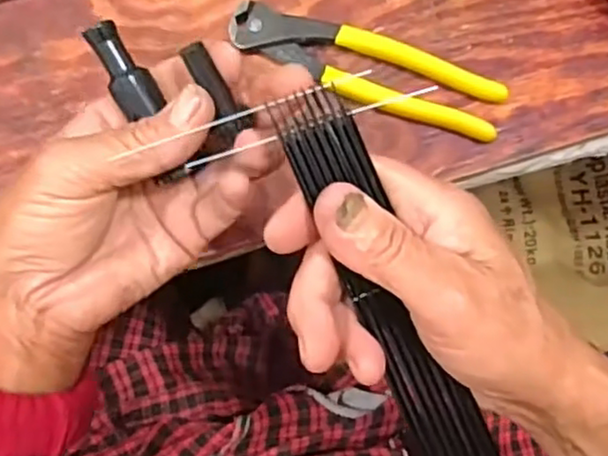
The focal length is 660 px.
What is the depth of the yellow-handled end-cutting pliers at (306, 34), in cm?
38.8
